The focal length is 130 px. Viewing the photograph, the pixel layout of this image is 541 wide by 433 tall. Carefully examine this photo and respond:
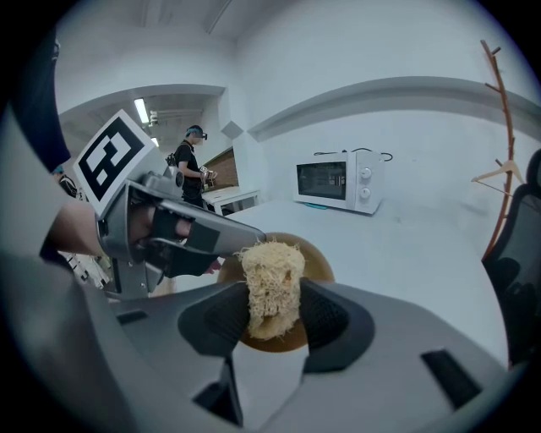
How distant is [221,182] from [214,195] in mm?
1718

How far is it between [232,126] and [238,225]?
1.799m

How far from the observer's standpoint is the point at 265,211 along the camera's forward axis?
679 mm

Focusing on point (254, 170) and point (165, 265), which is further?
point (254, 170)

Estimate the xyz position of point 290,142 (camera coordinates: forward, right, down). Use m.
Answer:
(1.194, 0.164, -0.740)

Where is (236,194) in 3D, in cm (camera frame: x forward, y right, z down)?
(138.0, -42.3, -23.5)

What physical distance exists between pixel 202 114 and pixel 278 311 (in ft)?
13.960

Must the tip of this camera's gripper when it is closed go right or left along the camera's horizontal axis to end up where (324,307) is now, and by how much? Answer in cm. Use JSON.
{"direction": "right", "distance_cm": 3.6}

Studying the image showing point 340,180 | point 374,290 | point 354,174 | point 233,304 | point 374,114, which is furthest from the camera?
point 374,114

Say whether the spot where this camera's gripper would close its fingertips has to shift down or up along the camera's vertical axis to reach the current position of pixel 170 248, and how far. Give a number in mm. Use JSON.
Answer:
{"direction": "up", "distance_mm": 20}

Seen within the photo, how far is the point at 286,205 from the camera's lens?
2.404ft

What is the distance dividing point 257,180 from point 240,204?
0.591m

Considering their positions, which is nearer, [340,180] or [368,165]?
[368,165]

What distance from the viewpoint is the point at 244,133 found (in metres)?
1.436

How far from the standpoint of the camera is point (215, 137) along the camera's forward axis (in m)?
2.319

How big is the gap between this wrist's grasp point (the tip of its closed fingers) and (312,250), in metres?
0.062

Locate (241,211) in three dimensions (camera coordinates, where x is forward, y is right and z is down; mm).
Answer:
(715, -188, -19)

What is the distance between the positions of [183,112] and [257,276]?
14.974ft

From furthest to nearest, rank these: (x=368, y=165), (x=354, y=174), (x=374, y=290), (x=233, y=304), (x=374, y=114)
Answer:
(x=374, y=114), (x=354, y=174), (x=368, y=165), (x=374, y=290), (x=233, y=304)

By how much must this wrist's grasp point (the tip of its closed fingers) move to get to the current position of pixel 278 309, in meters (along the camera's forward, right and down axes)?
(-0.022, 0.010, 0.020)

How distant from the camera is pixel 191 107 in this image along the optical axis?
2.524 meters

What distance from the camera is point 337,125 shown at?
2.646ft

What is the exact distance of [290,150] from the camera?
1.232 meters

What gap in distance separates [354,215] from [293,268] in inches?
20.22

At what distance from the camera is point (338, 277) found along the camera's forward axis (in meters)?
0.226

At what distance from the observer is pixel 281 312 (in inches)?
3.34

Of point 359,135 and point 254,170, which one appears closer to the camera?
point 359,135
